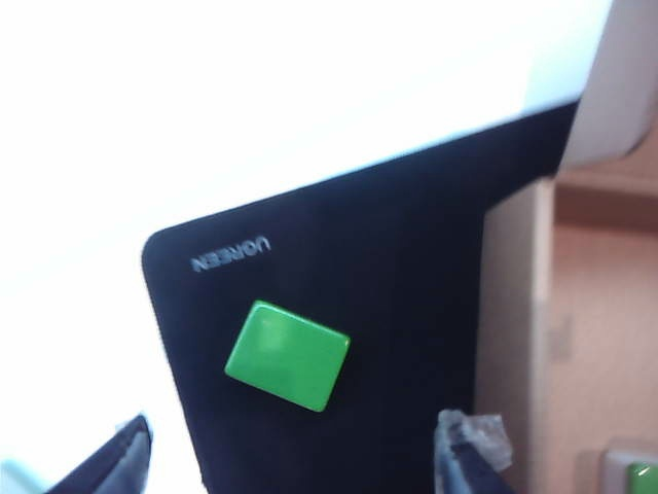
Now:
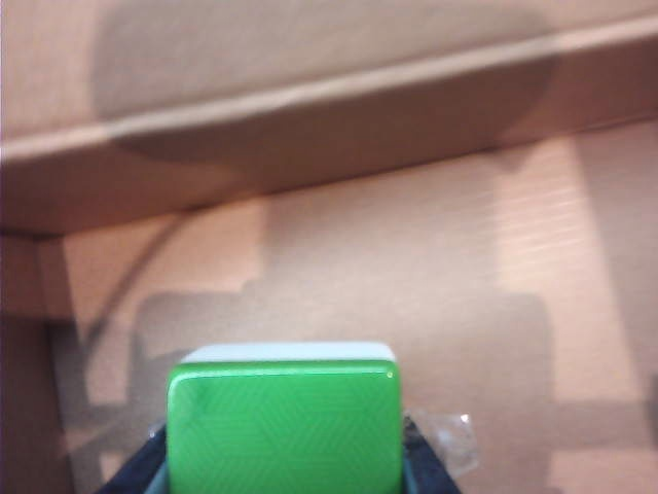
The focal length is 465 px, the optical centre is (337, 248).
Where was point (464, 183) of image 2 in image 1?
out of view
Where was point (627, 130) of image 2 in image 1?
out of view
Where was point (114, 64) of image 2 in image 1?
out of view
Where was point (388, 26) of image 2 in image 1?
out of view
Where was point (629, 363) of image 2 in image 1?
out of view
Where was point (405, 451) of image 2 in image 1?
on the gripper
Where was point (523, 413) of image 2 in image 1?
out of view
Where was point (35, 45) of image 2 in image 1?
out of view
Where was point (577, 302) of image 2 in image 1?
out of view
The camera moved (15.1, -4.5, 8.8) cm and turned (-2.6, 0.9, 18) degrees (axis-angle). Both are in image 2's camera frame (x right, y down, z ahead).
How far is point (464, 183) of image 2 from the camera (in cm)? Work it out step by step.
In image 1: out of view, so can't triangulate
Depth by eye ≈ 13.8 cm
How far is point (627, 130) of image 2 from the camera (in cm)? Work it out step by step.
In image 1: out of view, so can't triangulate
Depth by eye ≈ 13.9 cm
